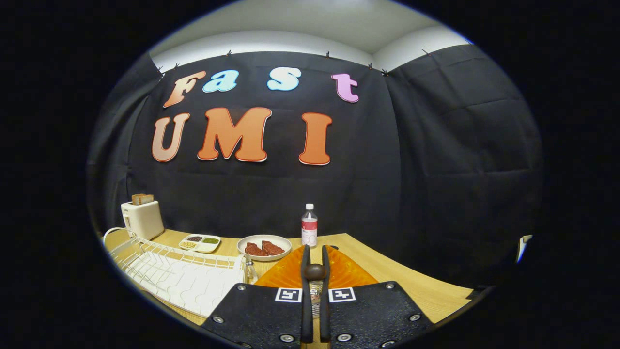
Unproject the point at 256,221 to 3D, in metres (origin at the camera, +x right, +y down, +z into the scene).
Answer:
(-0.254, 0.208, 0.654)

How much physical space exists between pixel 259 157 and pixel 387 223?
0.788 m

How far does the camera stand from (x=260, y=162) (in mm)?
665

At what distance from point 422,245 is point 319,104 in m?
1.014

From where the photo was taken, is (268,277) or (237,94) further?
(237,94)

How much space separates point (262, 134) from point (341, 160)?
0.398 m

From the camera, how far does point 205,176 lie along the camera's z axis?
0.599m

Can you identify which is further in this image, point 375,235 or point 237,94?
point 375,235

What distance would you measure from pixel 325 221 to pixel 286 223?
0.186 m

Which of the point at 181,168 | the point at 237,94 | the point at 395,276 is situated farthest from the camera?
the point at 237,94

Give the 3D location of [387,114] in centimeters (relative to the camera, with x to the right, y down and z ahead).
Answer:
(46.7, -48.4, 84.4)

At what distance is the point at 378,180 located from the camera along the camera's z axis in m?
0.809

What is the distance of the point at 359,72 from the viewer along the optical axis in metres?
0.816

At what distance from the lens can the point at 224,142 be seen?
2.038 ft

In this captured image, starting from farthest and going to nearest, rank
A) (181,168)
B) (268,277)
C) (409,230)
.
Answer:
1. (409,230)
2. (181,168)
3. (268,277)

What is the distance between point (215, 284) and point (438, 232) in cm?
90.8

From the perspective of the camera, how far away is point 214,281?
0.763 ft

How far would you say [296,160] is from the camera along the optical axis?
27.78 inches

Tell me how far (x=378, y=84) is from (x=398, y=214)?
1.000 metres

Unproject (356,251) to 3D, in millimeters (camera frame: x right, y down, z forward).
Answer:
(144, 274, 477)

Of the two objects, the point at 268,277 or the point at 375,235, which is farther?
the point at 375,235

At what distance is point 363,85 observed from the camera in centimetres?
81.3

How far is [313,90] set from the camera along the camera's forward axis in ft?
2.391
